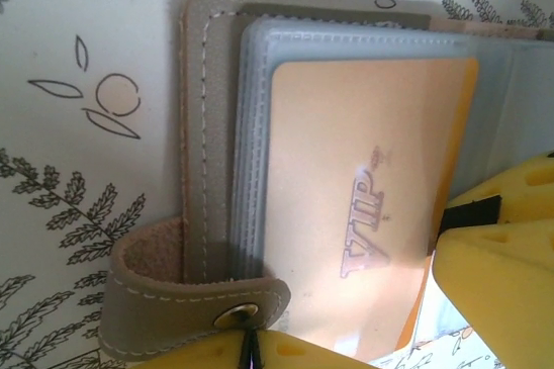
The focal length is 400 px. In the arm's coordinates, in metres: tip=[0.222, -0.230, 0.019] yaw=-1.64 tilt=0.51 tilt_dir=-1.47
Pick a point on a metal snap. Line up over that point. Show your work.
Metal snap: pixel (241, 313)
Spot straight below the gripper: (236, 329)
Offset right in the image: about -0.005 m
Offset up in the image: about 0.015 m
Image right, in the arm's axes = (cos(yaw), sin(yaw)) = (cos(-1.64), sin(-1.64)) = (-0.069, -0.998)
Image up, in the arm's axes = (-sin(yaw), cos(yaw)) = (0.998, -0.069)
Move = offset right * image right + offset up * image up = -0.005 * (-0.069, -0.998) + 0.015 * (0.998, -0.069) = (0.015, 0.004) m
Goal = tip + move = (0.222, -0.230) + (0.015, 0.004) = (0.237, -0.226) m
Distance to move = sqrt(0.015^2 + 0.004^2) = 0.016 m
Lined up before moving (within 0.02 m)? 0.016 < 0.02, so yes
